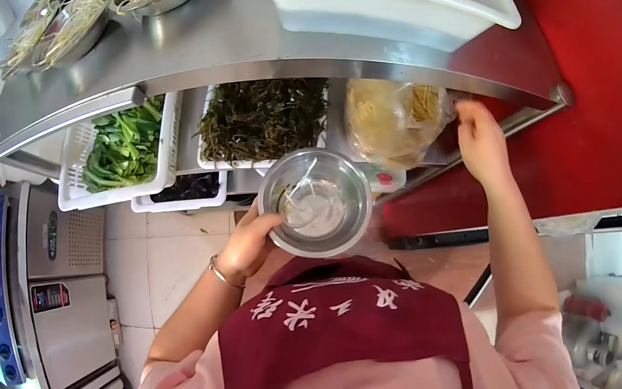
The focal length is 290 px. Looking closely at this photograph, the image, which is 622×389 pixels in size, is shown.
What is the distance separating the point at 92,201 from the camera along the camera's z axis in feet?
1.541

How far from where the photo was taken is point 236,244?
1.158ft

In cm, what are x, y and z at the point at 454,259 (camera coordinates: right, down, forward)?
(80.0, 34.6, 141.8)

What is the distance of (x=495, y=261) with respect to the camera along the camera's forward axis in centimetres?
32.7

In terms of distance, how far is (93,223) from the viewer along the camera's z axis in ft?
3.859

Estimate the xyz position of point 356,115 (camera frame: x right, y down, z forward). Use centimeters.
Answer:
(8.6, -15.5, 53.6)

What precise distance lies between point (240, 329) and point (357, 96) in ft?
1.521

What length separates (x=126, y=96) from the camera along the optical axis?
249 millimetres

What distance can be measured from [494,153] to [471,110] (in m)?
0.074

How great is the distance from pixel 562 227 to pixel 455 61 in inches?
18.95

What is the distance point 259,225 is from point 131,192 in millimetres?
322

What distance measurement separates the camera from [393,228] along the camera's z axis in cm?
147.2

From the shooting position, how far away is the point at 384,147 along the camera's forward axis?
535 millimetres

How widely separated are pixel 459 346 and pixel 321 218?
284mm

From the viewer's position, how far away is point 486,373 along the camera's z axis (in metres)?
0.167

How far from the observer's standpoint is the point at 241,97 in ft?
1.589

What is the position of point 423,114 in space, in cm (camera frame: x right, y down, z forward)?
(21.5, -16.4, 51.5)
